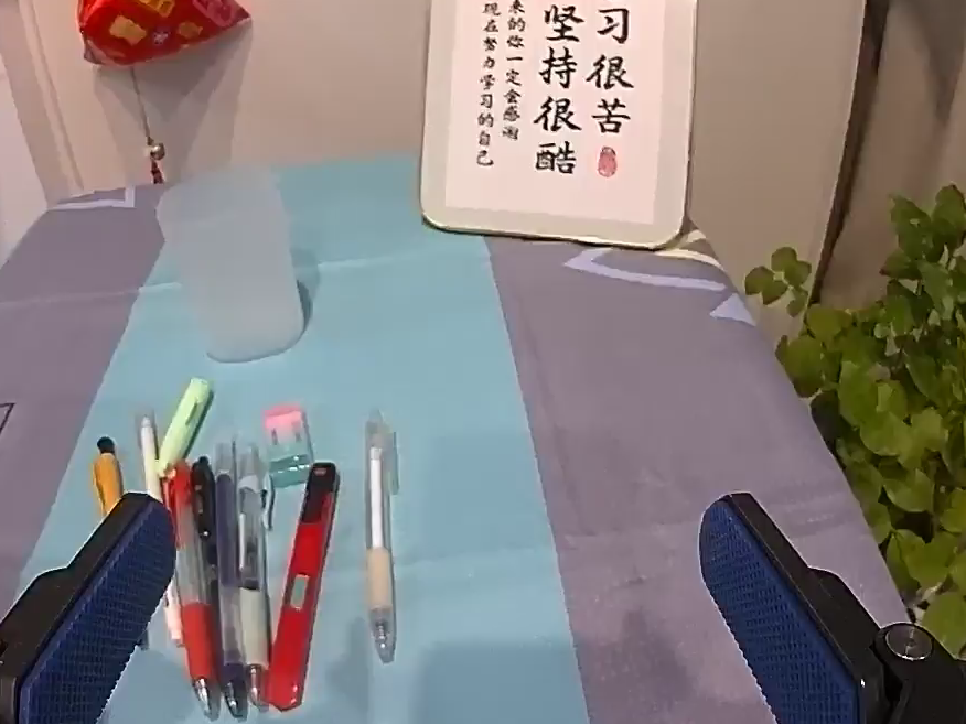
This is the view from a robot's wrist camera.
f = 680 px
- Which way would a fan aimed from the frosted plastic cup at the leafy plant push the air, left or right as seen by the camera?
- right
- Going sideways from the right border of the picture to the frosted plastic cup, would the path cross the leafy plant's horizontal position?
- yes
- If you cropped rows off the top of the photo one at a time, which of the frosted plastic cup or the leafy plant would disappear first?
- the frosted plastic cup
